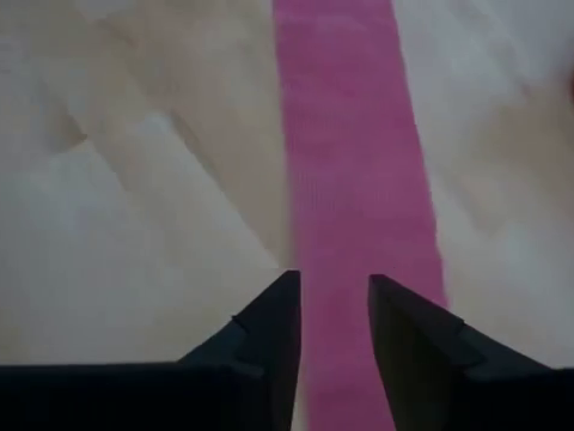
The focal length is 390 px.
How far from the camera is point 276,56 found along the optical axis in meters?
0.273

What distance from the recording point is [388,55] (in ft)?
0.971

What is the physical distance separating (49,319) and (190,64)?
17.1 cm

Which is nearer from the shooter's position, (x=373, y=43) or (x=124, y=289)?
(x=124, y=289)

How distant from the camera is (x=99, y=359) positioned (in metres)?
0.199

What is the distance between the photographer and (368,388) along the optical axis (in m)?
0.226

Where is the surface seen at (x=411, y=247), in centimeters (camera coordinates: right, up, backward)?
(8.3, -2.1, -25.5)

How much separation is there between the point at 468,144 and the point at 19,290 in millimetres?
303

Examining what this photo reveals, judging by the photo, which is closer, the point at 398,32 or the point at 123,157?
the point at 123,157

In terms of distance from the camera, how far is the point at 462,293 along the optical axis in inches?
10.12

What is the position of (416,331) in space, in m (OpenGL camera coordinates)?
(0.024, -0.022, -0.072)

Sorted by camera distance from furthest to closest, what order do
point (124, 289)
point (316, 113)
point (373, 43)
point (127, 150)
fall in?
1. point (373, 43)
2. point (316, 113)
3. point (127, 150)
4. point (124, 289)

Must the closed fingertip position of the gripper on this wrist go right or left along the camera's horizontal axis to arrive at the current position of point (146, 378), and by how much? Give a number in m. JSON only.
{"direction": "left", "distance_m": 0.027}

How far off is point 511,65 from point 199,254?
0.999ft

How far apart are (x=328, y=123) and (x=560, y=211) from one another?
0.650 ft

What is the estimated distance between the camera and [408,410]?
78 mm

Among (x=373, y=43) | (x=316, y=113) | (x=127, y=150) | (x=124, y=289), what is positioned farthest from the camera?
(x=373, y=43)

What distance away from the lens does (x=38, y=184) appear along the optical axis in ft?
0.705

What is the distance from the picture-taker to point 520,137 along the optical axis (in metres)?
0.307

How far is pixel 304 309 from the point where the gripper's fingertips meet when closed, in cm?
12.6

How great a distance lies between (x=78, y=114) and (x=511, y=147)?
12.15 inches

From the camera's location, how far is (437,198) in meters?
0.273

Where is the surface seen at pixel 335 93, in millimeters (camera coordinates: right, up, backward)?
(35, 86, -275)

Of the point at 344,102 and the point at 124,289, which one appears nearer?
the point at 124,289

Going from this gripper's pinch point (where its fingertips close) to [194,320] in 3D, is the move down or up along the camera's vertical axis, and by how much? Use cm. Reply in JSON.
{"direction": "down", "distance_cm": 3.8}

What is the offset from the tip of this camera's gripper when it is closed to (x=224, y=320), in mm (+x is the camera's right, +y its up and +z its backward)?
(-49, -39, -109)

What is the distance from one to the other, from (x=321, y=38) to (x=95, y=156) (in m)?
0.176
